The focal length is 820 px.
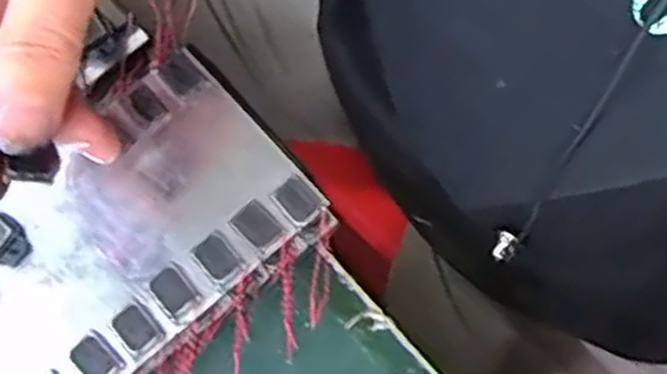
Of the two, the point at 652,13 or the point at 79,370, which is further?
the point at 79,370

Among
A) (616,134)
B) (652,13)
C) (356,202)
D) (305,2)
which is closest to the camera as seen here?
(652,13)

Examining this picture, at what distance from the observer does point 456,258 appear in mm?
442

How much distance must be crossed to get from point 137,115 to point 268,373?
0.333ft

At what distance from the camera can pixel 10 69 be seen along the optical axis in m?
0.217

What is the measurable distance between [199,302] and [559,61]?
137 millimetres

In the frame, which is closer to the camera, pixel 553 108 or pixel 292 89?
pixel 553 108

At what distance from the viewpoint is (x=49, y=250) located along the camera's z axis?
0.280 meters

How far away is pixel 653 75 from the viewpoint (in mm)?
194

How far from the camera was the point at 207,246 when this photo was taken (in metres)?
0.278

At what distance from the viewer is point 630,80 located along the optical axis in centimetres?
19.9

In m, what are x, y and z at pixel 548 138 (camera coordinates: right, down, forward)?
(0.062, -0.014, 0.239)

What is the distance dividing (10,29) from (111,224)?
85 millimetres

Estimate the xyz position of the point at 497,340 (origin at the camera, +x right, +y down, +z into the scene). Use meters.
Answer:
(0.090, 0.084, 0.456)

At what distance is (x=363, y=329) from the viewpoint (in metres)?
0.291

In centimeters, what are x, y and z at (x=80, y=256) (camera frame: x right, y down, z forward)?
(-8.5, 2.3, 27.9)

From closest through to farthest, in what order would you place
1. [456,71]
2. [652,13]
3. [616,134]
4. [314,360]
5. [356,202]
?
[652,13], [616,134], [456,71], [314,360], [356,202]

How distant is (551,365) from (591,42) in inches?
10.63

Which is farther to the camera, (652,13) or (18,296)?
(18,296)

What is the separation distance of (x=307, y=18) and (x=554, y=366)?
0.805 feet

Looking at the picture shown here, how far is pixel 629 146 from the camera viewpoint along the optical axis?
21.0 centimetres

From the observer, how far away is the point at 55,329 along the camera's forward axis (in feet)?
0.889

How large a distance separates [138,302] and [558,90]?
0.489ft
